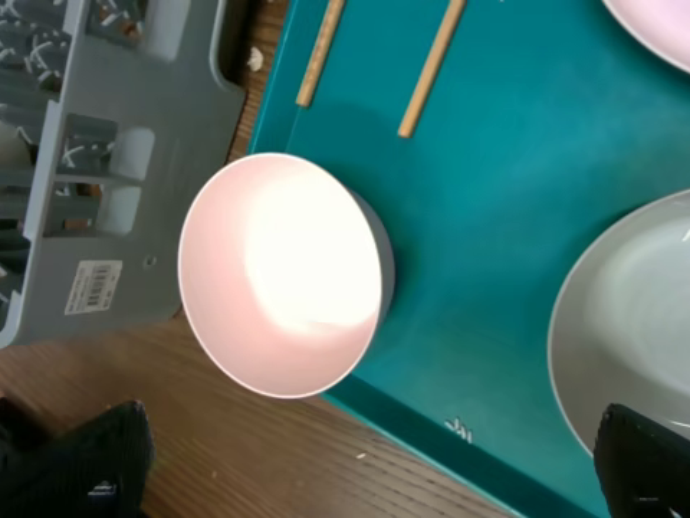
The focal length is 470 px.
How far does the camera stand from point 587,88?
0.656ft

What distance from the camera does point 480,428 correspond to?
237 mm

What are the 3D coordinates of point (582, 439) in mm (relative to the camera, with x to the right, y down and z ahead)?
(90, 68, 170)

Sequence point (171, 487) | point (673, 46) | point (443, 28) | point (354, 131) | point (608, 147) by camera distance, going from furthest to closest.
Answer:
point (171, 487) → point (354, 131) → point (443, 28) → point (608, 147) → point (673, 46)

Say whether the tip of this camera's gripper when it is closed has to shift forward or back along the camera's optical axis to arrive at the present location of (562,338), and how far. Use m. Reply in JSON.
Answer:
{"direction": "forward", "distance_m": 0.084}

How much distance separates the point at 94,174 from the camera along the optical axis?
23.3 centimetres

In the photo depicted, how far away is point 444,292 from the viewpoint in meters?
0.239

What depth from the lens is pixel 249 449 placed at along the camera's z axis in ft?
1.027

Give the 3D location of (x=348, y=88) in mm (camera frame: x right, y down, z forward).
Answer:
(2, -92, 253)

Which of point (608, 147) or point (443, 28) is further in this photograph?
point (443, 28)

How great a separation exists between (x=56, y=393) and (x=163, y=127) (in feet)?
0.918

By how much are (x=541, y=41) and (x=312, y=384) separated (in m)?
0.193

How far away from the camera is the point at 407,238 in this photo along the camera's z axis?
0.246 metres

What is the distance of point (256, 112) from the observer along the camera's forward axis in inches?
11.25

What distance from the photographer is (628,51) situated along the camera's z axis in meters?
0.191

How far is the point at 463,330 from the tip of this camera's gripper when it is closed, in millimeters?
152

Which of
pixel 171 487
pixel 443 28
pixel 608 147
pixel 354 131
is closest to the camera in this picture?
pixel 608 147

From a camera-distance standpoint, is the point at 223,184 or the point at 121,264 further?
the point at 121,264

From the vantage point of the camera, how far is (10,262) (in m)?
0.316

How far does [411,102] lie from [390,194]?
0.048m

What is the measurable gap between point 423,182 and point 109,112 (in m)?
0.155

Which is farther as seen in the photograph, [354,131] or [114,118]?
[354,131]

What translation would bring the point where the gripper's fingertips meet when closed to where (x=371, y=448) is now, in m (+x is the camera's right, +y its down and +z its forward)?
(0.011, 0.076, 0.176)

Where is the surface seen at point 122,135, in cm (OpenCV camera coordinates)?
(-11.1, -6.1, 23.8)

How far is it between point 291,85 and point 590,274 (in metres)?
0.184

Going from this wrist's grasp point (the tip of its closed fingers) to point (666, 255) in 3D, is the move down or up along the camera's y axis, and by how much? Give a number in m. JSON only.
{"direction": "up", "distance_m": 0.036}

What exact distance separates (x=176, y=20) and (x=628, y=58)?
0.211m
